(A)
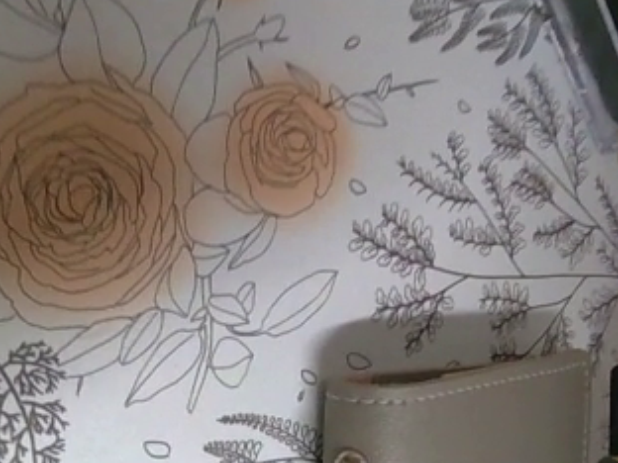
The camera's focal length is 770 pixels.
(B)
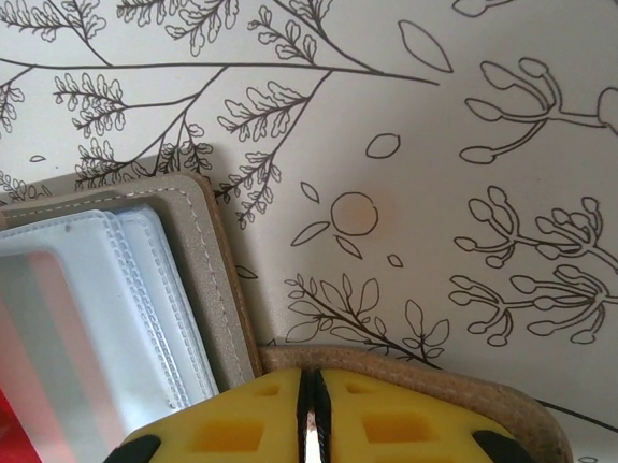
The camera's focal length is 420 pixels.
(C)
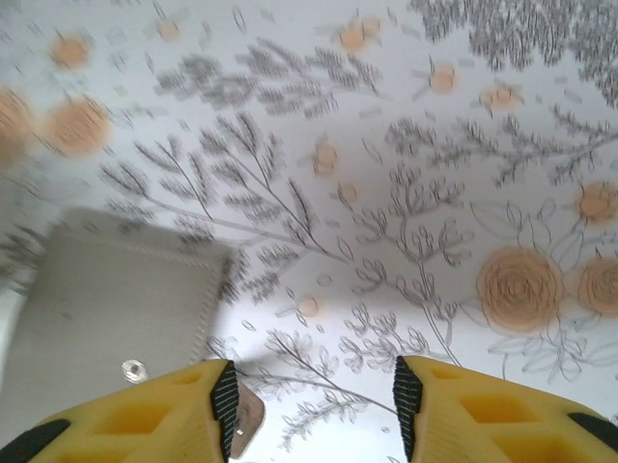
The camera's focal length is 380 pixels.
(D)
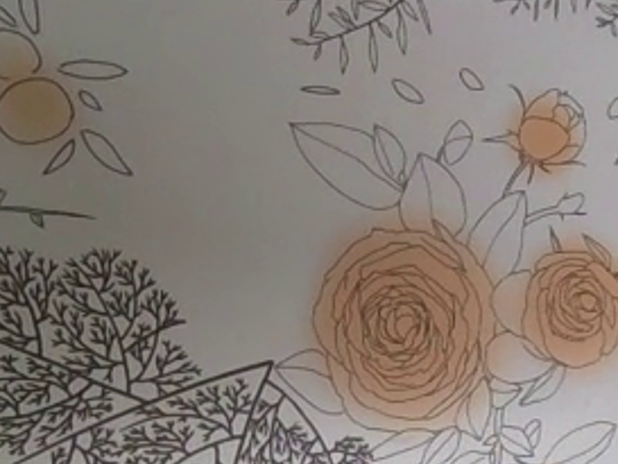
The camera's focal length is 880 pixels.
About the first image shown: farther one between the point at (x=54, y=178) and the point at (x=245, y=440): the point at (x=245, y=440)
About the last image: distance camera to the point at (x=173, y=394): 6.2 in
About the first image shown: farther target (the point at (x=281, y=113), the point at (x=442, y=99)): the point at (x=442, y=99)
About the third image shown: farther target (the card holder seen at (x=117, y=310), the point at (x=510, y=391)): the card holder seen at (x=117, y=310)
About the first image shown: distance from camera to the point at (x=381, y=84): 6.5 in
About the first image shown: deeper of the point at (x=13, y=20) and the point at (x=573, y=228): the point at (x=573, y=228)
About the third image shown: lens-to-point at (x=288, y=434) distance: 6.6 in
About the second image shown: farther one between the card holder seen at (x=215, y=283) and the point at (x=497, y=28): the card holder seen at (x=215, y=283)
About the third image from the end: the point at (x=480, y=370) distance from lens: 3.2 in
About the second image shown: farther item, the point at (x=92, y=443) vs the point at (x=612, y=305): the point at (x=92, y=443)
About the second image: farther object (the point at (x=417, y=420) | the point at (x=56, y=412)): the point at (x=56, y=412)
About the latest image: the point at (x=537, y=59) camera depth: 7.7 in
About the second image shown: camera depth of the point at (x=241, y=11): 2.9 in
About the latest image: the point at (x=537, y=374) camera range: 7.2 in
